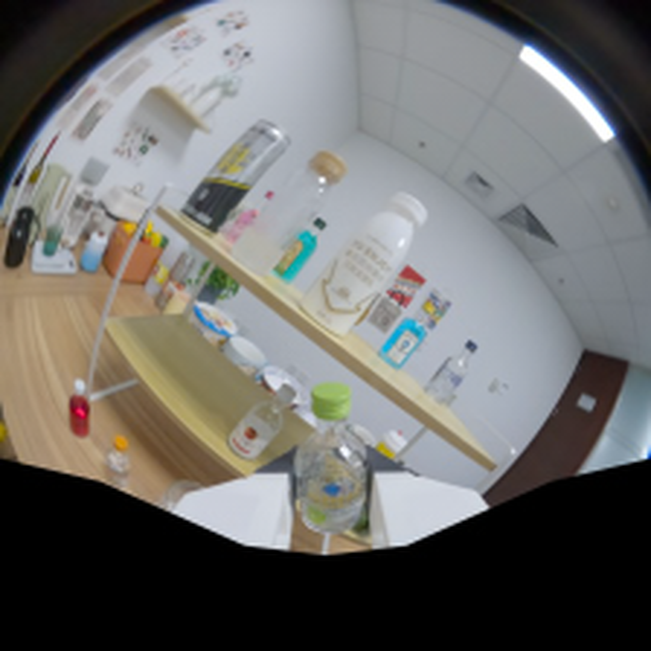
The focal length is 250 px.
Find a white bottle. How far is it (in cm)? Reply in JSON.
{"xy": [367, 263], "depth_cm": 20.6}
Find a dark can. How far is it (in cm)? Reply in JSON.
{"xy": [233, 178], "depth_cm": 21.7}
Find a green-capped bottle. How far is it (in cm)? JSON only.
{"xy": [332, 472], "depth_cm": 9.5}
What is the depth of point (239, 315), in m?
2.134
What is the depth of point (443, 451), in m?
2.051
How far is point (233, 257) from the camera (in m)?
0.224
